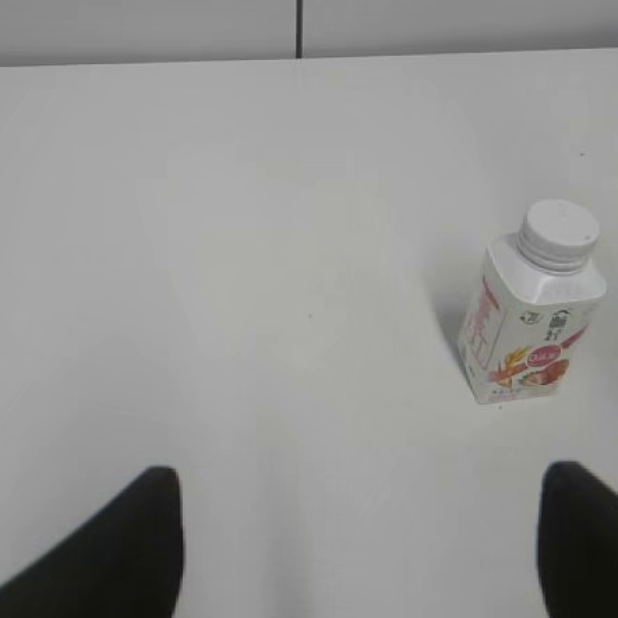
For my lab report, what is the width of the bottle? 5.2 cm.
